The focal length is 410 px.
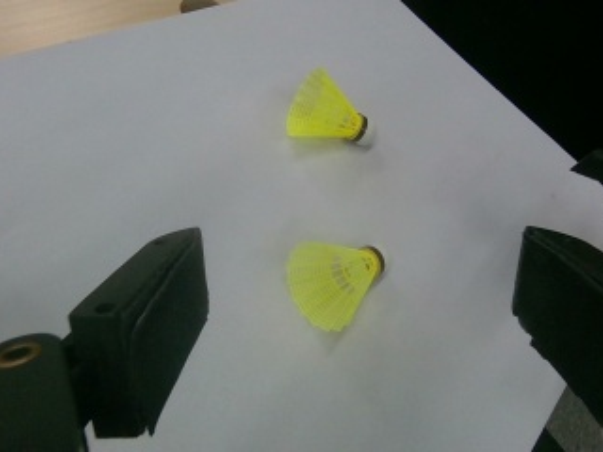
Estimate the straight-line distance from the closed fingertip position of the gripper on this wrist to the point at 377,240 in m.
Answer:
0.245

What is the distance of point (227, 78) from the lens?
39.3 centimetres

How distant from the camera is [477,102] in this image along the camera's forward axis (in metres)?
0.483

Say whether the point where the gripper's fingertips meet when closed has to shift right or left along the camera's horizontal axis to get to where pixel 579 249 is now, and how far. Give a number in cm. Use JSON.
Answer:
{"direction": "right", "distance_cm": 4.2}

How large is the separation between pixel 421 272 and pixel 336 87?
177mm

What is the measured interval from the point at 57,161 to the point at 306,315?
8.50 inches

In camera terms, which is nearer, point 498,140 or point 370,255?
point 370,255

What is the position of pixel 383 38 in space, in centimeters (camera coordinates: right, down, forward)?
(10.0, -22.9, 49.3)

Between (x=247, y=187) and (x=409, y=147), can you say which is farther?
(x=409, y=147)

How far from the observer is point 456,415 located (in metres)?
0.298

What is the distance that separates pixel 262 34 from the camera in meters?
0.437

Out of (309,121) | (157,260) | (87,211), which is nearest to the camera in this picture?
(157,260)

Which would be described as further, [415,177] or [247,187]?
[415,177]

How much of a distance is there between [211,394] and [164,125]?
0.717ft

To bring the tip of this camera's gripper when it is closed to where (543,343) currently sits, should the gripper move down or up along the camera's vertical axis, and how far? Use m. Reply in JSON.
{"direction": "down", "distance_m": 0.017}

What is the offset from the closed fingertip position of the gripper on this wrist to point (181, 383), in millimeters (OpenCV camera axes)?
(-90, 92, 149)

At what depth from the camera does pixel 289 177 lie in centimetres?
35.8

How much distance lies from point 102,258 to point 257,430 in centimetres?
15.4

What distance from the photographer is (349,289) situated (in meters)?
0.286

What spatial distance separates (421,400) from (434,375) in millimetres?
23

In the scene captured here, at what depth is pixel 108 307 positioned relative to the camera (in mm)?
67

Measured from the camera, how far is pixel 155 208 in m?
0.312

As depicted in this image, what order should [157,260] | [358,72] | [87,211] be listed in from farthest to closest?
[358,72], [87,211], [157,260]

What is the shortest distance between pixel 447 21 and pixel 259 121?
41.0 centimetres

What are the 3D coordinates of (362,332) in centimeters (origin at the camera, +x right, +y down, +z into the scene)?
(4.7, 8.1, 31.0)

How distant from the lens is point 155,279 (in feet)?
0.249

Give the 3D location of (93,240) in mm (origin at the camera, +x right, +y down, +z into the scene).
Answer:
(-144, 10, 289)
